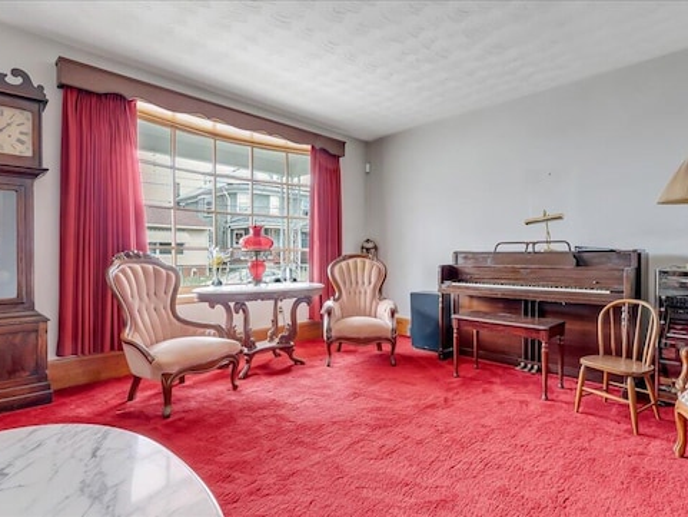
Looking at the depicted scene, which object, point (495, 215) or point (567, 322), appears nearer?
point (567, 322)

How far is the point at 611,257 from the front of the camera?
117 inches

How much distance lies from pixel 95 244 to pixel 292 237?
217cm

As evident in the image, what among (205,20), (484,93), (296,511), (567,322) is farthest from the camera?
(484,93)

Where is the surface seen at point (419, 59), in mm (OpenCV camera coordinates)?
(631, -1636, 3194)

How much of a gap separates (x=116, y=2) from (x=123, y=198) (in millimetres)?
1440

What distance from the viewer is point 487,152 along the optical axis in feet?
13.8

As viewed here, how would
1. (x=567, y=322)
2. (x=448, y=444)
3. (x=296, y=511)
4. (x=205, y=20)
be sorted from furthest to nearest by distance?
(x=567, y=322) > (x=205, y=20) > (x=448, y=444) > (x=296, y=511)

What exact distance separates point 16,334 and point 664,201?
4.47 metres

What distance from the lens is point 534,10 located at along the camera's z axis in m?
2.53

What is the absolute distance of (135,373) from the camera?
2.74 meters

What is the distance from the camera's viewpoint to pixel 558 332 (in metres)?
2.86

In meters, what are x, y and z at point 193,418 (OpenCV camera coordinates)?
(-0.94, 1.01, 2.53)

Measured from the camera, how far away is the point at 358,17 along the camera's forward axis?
2.66 m

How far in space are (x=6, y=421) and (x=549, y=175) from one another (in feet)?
15.2

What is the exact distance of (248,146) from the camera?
14.9 ft

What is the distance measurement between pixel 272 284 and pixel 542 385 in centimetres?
253

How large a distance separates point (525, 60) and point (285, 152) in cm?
280

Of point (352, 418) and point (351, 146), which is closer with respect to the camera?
point (352, 418)

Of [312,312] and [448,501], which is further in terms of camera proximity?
[312,312]

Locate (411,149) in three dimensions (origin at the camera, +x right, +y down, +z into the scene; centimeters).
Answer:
(87, -139, 497)

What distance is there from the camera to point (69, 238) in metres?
3.15

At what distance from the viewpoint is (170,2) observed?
2.58 meters
